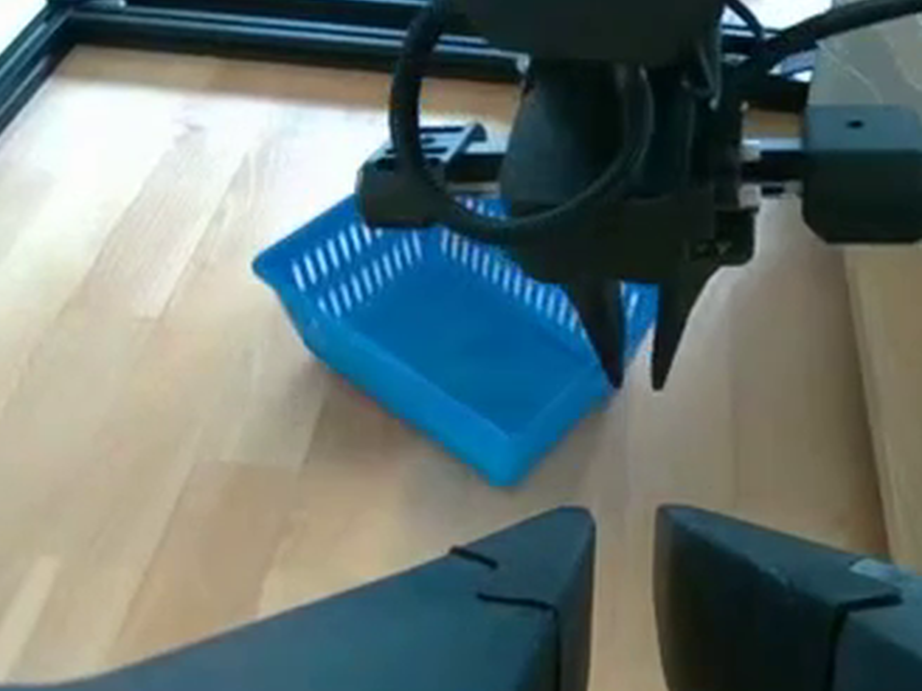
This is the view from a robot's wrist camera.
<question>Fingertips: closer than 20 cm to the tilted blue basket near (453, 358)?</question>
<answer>nope</answer>
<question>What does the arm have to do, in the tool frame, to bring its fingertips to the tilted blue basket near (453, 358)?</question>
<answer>5.7 cm to the left; 8.3 cm down; 34.2 cm forward</answer>
